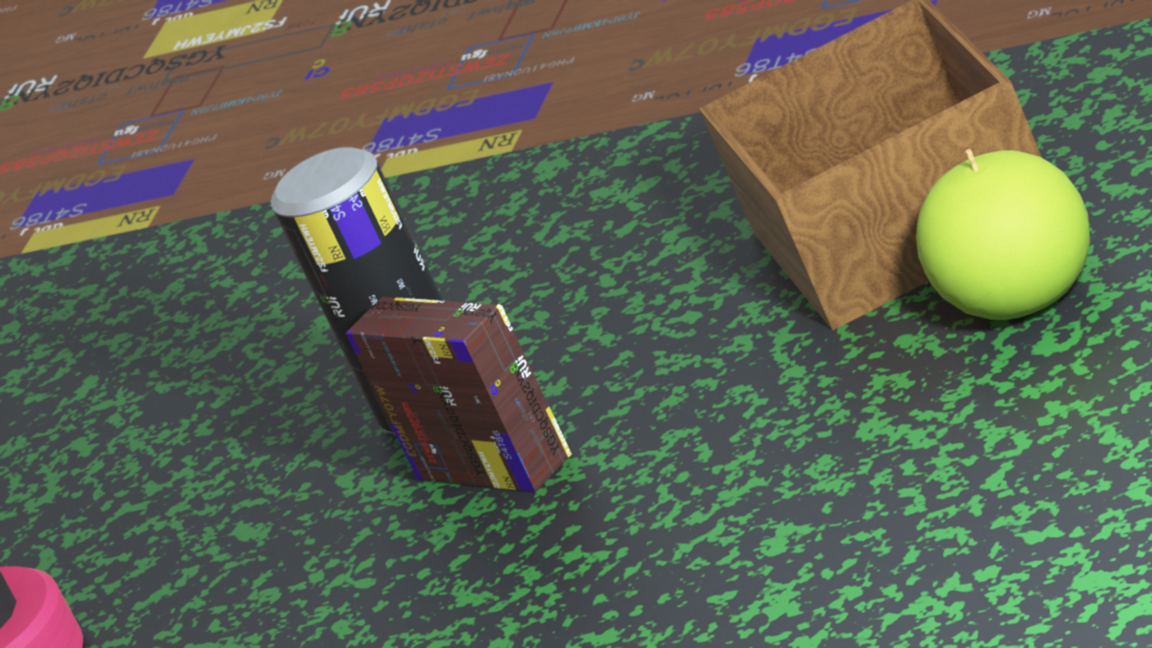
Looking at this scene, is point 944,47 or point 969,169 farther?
point 944,47

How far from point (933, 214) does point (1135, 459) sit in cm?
17.1

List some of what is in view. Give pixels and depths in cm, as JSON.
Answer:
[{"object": "box", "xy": [459, 393], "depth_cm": 233.2}]

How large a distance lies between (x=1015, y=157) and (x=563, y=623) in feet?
0.948

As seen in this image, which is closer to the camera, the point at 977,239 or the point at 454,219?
the point at 977,239

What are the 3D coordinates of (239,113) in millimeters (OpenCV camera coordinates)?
(-302, -189, 4647)

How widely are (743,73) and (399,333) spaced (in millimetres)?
2010

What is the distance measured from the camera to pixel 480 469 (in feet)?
7.741

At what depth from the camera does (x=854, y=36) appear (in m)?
2.440

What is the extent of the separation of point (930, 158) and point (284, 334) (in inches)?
15.37

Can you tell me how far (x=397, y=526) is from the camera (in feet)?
7.770

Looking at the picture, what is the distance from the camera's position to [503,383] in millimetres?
2325

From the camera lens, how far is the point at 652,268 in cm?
248.1

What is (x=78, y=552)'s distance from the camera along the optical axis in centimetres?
246.6

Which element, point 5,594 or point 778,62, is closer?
point 5,594

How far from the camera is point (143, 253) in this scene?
2.713m

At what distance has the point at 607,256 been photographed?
98.79 inches

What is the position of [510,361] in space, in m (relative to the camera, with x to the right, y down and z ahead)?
(-0.029, 0.017, 2.328)
